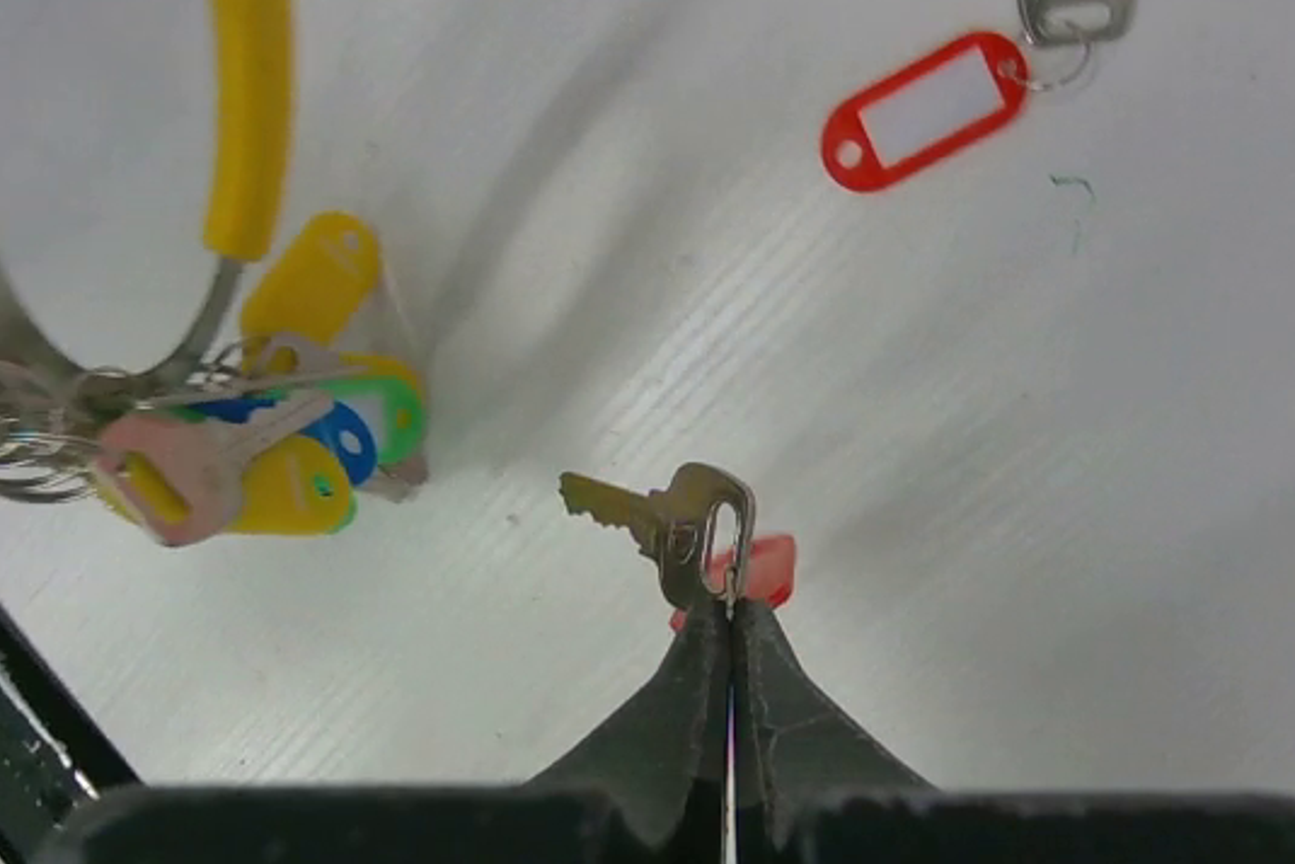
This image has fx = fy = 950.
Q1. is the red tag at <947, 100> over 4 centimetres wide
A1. No

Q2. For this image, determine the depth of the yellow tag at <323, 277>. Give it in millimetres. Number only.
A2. 226

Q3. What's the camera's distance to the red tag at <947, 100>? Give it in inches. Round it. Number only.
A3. 8

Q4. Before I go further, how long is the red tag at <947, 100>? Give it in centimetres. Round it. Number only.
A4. 5

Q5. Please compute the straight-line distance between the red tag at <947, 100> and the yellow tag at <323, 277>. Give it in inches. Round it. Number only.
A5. 6

